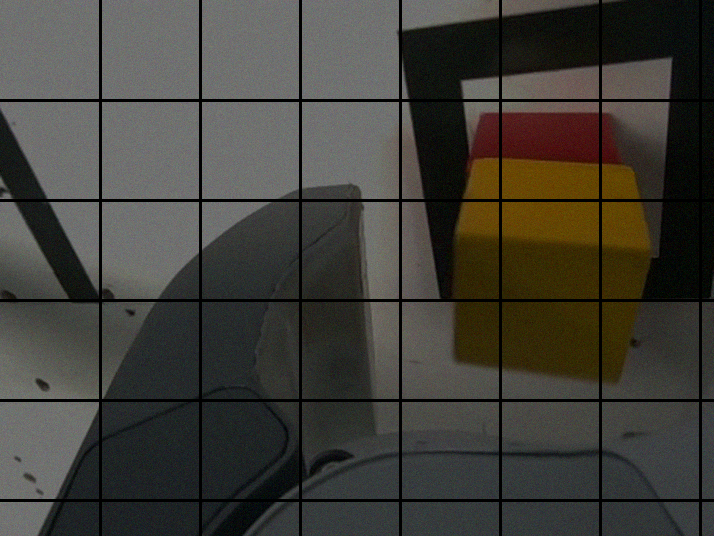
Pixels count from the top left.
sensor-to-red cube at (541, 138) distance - 179 millimetres.
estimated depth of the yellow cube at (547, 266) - 138 millimetres.
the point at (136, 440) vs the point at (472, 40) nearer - The point at (136, 440).
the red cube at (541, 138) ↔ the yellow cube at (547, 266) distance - 58 millimetres.
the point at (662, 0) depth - 167 millimetres.
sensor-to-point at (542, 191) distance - 150 millimetres.
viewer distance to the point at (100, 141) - 245 millimetres.
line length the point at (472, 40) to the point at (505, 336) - 94 millimetres.
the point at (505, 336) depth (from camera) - 152 millimetres.
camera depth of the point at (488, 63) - 189 millimetres.
